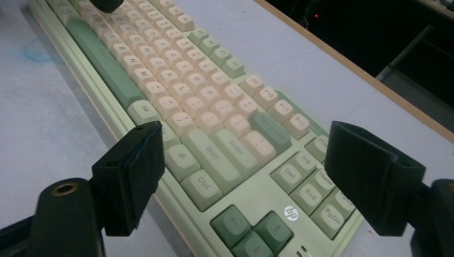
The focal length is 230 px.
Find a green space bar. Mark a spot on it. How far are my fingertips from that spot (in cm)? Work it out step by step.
Where the fingertips would meet: at (244, 142), depth: about 11.2 cm
Green space bar: at (112, 73), depth: about 18.5 cm
Ahead = object depth - fingertip depth = 18.5 - 11.2 = 7.3 cm
Right of the fingertips: about -9.9 cm
Down from the fingertips: about -5.0 cm
Total distance = sqrt(ahead^2 + right^2 + down^2) = sqrt(7.3^2 + (-9.9)^2 + (-5.0)^2) = 13.3 cm
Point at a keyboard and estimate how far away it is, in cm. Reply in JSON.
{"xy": [253, 201], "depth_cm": 15.2}
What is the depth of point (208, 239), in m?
0.131
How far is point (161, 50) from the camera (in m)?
0.222
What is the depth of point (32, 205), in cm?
13.4
